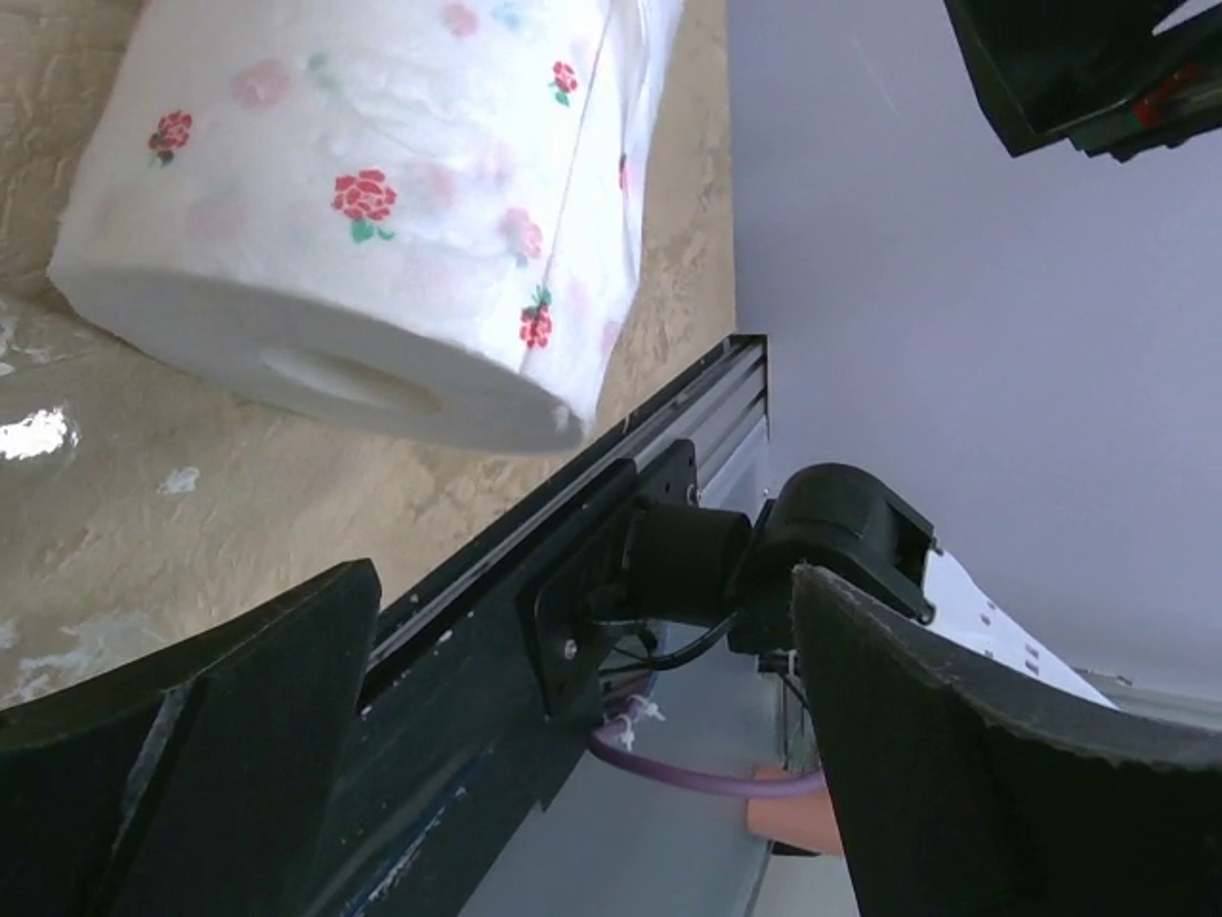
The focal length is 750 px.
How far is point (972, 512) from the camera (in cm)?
62.3
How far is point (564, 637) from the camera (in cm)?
34.9
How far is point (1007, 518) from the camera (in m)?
0.613
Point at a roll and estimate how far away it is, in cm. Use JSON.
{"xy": [363, 214], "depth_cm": 11.7}
